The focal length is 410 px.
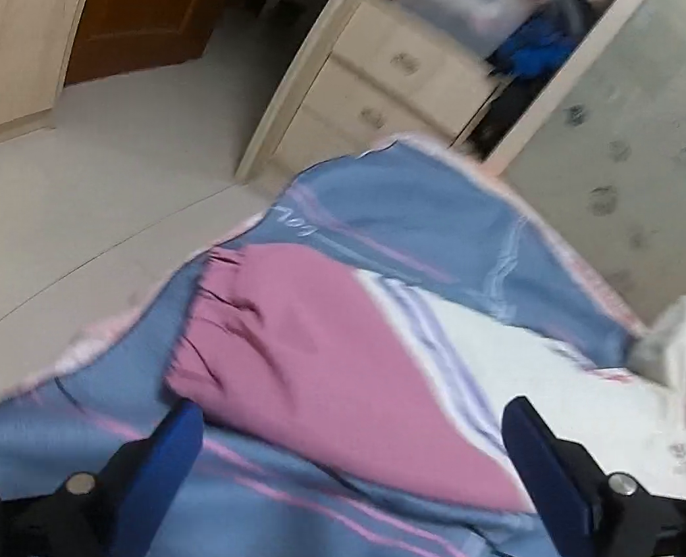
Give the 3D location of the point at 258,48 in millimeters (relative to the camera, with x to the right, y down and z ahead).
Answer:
(-541, -1457, 2234)

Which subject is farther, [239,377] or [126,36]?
[126,36]

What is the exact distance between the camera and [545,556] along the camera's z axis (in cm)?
19.8

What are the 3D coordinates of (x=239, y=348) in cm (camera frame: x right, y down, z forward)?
(-4.9, 3.3, 18.6)

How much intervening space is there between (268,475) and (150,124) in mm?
1422

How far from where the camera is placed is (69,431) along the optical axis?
0.126 metres

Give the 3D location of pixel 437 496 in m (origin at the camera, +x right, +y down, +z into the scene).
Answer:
(0.047, 0.110, 0.179)

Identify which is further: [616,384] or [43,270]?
[43,270]

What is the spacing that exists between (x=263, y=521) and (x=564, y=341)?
0.428 metres

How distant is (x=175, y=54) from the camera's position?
1.573m

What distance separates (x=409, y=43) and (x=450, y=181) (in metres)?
0.635

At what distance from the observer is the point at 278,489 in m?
0.159

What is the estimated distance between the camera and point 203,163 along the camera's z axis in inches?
49.26

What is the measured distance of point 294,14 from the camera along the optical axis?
2.777 metres

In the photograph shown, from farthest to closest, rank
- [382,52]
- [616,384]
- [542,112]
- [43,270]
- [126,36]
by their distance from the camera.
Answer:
[126,36] > [382,52] > [542,112] > [43,270] > [616,384]

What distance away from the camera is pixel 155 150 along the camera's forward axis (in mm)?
1176

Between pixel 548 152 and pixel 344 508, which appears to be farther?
pixel 548 152

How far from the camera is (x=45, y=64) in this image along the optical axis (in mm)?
797

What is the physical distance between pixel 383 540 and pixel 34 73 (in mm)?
1302

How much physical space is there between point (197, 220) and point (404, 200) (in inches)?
30.99

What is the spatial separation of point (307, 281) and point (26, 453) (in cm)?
17.3

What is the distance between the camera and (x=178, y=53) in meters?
1.580

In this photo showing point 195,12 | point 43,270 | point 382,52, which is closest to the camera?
point 43,270
